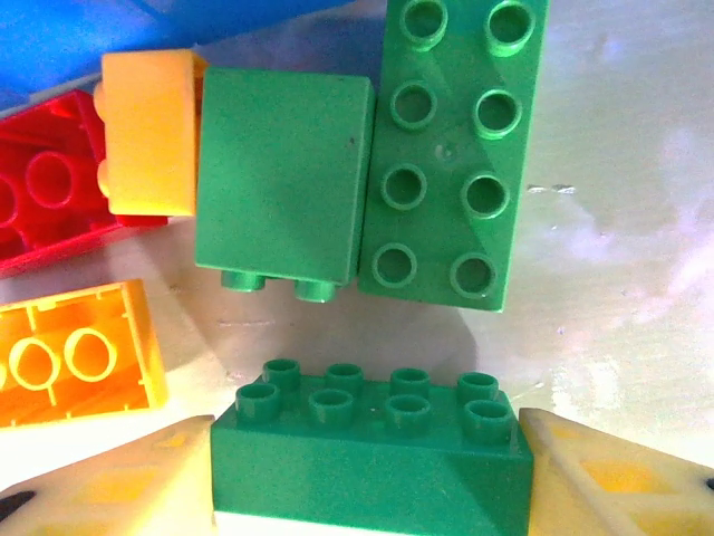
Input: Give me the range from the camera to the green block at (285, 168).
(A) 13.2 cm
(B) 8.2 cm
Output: B
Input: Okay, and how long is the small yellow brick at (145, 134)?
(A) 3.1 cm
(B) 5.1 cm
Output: A
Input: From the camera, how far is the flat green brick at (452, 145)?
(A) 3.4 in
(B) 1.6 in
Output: A
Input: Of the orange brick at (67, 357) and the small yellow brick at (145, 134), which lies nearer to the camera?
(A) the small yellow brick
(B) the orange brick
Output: A
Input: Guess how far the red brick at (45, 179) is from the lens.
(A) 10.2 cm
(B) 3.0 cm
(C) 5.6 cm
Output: A
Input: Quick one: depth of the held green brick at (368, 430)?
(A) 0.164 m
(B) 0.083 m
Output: B
